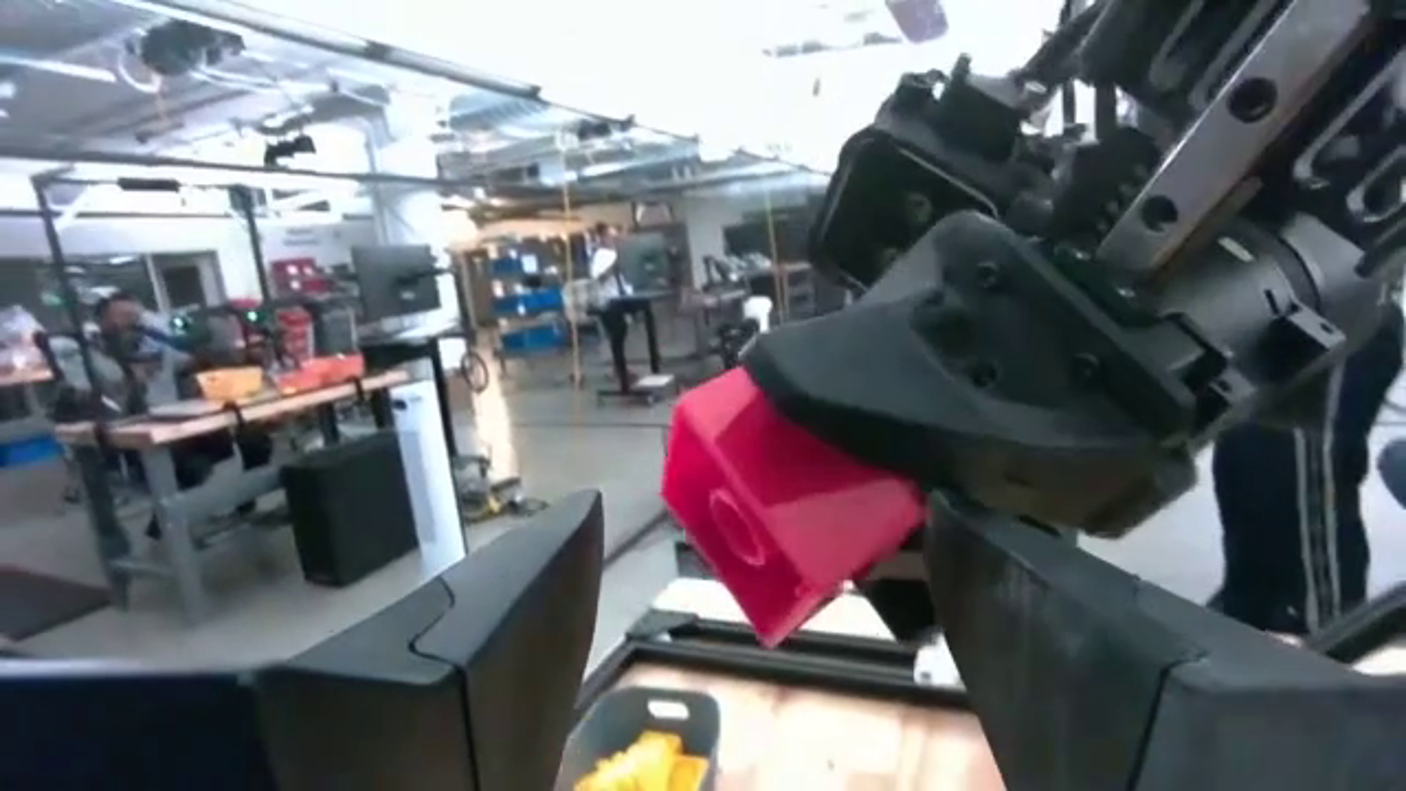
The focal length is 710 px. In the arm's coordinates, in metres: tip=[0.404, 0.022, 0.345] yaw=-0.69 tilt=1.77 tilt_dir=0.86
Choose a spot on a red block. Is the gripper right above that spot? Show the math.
Red block: pixel (780, 517)
Going straight down, the gripper lands at: (774, 526)
Gap right in the picture: about 0.001 m
Gap up in the picture: about -0.001 m
Picture right, in the arm's axes = (cos(yaw), sin(yaw)) = (cos(-0.69), sin(-0.69)) = (0.771, -0.637)
Picture up, in the arm's axes = (-sin(yaw), cos(yaw)) = (0.637, 0.771)
Move = gap right * picture right + gap up * picture up = 0.001 * (0.771, -0.637) + (-0.001) * (0.637, 0.771) = (0.000, -0.001) m
Target = tip + move = (0.404, 0.022) + (0.000, -0.001) = (0.404, 0.021) m
Length of the move = sqrt(0.000^2 + (-0.001)^2) = 0.001 m
Lined up (within 0.02 m)? 0.001 < 0.02, so yes
